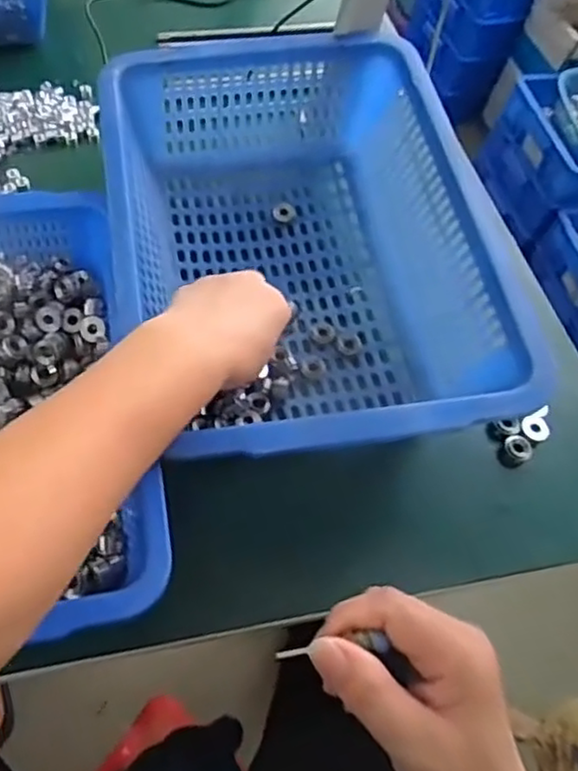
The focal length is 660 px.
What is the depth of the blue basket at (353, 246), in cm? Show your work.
Opposite edges: (116, 314), (537, 317)
True span ≈ 33.4 cm
Span in pixels = √((537 - 116)² + (317 - 314)²) = 421 px
Distance = focal length · true span / span in pixels = 660 · 33.4 / 421 = 52.4 cm
